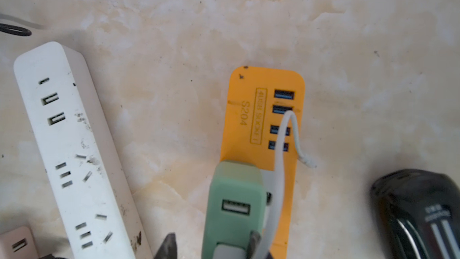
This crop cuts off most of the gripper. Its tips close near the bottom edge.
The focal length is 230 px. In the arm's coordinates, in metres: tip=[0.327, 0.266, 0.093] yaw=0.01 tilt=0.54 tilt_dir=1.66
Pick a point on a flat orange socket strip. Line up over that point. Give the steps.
Flat orange socket strip: at (245, 109)
Going straight down, the gripper lands at: (213, 249)
Offset right in the picture ≈ 0.019 m
Offset up in the picture ≈ 0.062 m
Picture right, in the arm's axes = (cos(yaw), sin(yaw)) = (cos(0.01), sin(0.01)) = (1.000, 0.010)
Picture up, in the arm's axes = (-sin(yaw), cos(yaw)) = (-0.010, 1.000)
Move = offset right · picture right + offset up · picture up = 0.019 · (1.000, 0.010) + 0.062 · (-0.010, 1.000) = (0.018, 0.062) m
New position = tip + move = (0.327, 0.266) + (0.018, 0.062) = (0.345, 0.328) m
Length of the move = √(0.018² + 0.062²) = 0.065 m
Lined up before moving (within 0.02 m)? 0.065 ≥ 0.02, so no
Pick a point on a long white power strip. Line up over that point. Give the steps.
Long white power strip: at (77, 172)
Going straight down, the gripper lands at: (213, 249)
Offset right in the picture ≈ -0.097 m
Offset up in the picture ≈ 0.021 m
Picture right, in the arm's axes = (cos(yaw), sin(yaw)) = (cos(0.01), sin(0.01)) = (1.000, 0.010)
Picture up, in the arm's axes = (-sin(yaw), cos(yaw)) = (-0.010, 1.000)
Move = offset right · picture right + offset up · picture up = -0.097 · (1.000, 0.010) + 0.021 · (-0.010, 1.000) = (-0.097, 0.020) m
New position = tip + move = (0.327, 0.266) + (-0.097, 0.020) = (0.230, 0.286) m
Length of the move = √((-0.097)² + 0.020²) = 0.099 m
Lined up before moving (within 0.02 m)? 0.099 ≥ 0.02, so no
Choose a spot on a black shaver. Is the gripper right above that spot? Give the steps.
Black shaver: at (427, 231)
Going straight down, the gripper lands at: (213, 249)
Offset right in the picture ≈ 0.131 m
Offset up in the picture ≈ -0.008 m (measured in the arm's xy plane; from this camera angle, the point appears above the landing spot)
Picture right, in the arm's axes = (cos(yaw), sin(yaw)) = (cos(0.01), sin(0.01)) = (1.000, 0.010)
Picture up, in the arm's axes = (-sin(yaw), cos(yaw)) = (-0.010, 1.000)
Move = offset right · picture right + offset up · picture up = 0.131 · (1.000, 0.010) + (-0.008) · (-0.010, 1.000) = (0.131, -0.007) m
New position = tip + move = (0.327, 0.266) + (0.131, -0.007) = (0.458, 0.259) m
Length of the move = √(0.131² + (-0.007)²) = 0.131 m
Lined up (within 0.02 m)? 0.131 ≥ 0.02, so no
